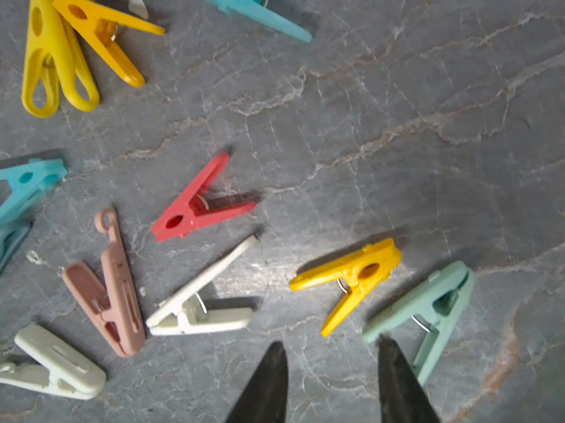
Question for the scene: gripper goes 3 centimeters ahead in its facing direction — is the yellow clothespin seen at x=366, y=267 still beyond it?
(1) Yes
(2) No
1
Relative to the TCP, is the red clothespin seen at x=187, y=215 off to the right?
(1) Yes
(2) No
2
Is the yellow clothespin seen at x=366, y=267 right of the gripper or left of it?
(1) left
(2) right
2
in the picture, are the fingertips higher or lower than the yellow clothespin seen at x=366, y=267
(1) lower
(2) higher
1
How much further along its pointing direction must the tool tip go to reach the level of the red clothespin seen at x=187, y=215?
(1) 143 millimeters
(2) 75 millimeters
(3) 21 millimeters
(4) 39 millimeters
2
